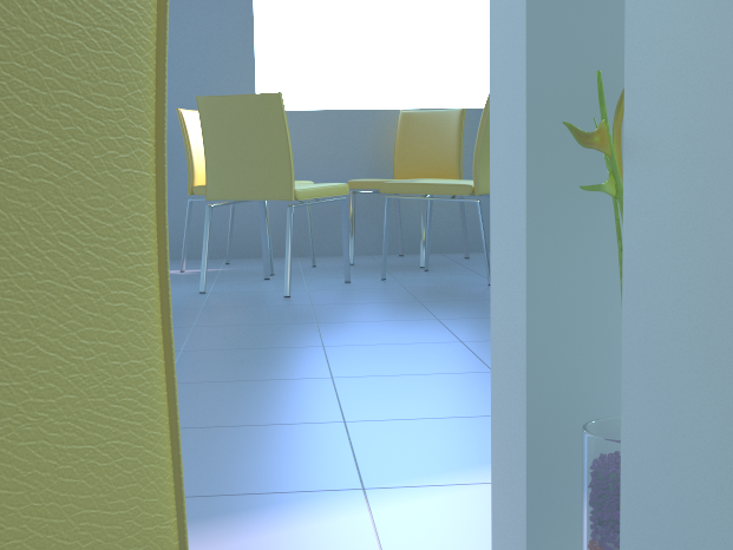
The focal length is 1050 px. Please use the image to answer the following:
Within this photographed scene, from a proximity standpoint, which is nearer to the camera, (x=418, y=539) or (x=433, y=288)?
(x=418, y=539)

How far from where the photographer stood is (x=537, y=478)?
798 millimetres

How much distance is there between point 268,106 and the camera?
140 inches

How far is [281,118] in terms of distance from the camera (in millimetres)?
3556

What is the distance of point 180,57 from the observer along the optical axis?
4.98 metres

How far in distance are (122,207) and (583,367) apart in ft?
1.78

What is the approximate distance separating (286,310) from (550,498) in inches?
98.7

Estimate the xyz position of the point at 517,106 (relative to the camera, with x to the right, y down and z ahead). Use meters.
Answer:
(0.11, -0.13, 0.79)

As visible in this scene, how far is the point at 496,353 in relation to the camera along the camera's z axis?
893 millimetres

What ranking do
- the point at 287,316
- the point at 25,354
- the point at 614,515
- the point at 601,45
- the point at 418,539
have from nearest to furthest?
the point at 25,354 → the point at 614,515 → the point at 601,45 → the point at 418,539 → the point at 287,316

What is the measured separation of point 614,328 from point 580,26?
23 cm

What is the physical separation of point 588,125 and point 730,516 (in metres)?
0.40

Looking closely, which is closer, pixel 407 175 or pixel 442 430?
pixel 442 430

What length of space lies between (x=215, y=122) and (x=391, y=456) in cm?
224

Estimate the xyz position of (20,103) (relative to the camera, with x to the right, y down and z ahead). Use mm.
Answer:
(-92, -46, 279)

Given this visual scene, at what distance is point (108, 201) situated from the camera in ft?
1.01

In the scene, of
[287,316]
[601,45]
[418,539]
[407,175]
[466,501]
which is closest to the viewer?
[601,45]

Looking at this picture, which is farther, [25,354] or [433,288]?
[433,288]

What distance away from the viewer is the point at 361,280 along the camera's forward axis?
13.4 feet

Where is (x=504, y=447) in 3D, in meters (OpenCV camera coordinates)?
(0.11, 0.14, 0.87)

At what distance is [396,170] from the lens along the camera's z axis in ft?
16.3

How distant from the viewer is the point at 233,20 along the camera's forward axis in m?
4.98

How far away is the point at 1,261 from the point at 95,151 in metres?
0.04
